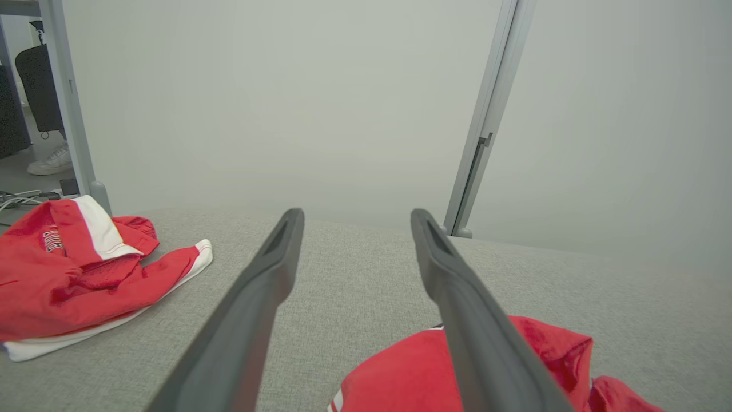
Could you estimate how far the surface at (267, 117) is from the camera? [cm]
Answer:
approx. 66.1 cm
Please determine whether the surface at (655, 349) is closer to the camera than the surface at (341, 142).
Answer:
yep
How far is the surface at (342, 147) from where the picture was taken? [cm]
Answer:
approx. 68.3 cm
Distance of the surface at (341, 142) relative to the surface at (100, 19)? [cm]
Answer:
approx. 60.4 cm
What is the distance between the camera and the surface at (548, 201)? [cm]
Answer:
approx. 72.1 cm
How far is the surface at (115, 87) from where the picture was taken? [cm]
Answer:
approx. 64.3 cm
